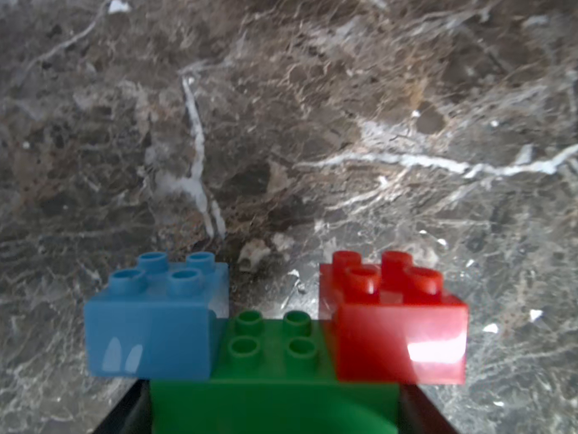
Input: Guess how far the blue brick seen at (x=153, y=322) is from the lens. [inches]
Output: 2.7in
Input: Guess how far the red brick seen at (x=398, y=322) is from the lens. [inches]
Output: 2.8in
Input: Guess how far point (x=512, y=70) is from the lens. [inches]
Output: 6.4in
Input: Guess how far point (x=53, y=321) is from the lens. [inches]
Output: 4.8in
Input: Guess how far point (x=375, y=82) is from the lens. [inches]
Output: 5.7in
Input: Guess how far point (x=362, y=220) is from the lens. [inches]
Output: 5.9in
